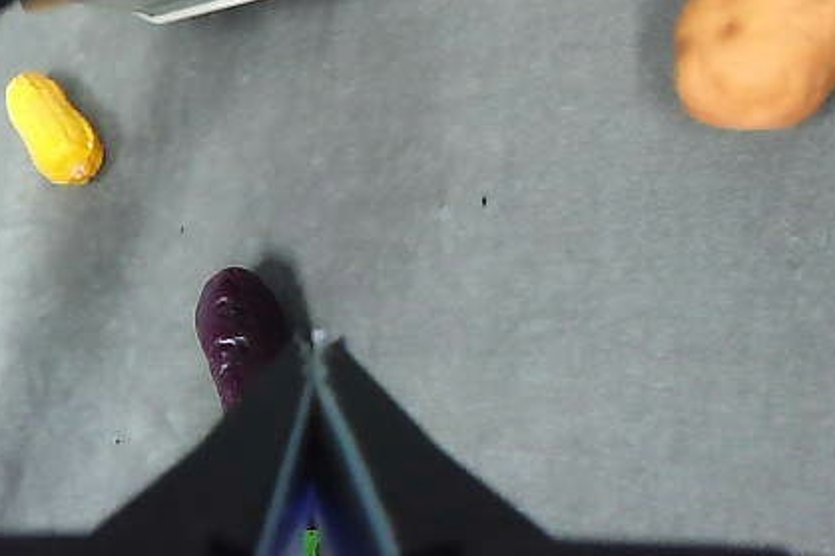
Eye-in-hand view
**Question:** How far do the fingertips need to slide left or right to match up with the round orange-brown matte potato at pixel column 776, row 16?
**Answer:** I need to move sideways to line up with the round orange-brown matte potato at pixel column 776, row 16, and the move is 16.9 cm to the right.

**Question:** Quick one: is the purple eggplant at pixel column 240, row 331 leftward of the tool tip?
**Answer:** yes

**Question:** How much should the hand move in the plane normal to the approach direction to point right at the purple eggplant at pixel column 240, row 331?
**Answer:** In gripper coordinates, pointing the fingers straight at the purple eggplant at pixel column 240, row 331 calls for a shift of 4.3 cm to the left and 17.0 cm down.

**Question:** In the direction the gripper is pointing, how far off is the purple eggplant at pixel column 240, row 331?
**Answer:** Moving straight along its axis, the tool tip reaches the level of the purple eggplant at pixel column 240, row 331 after 29.7 cm.

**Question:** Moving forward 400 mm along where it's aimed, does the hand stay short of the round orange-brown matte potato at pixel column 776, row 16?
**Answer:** no

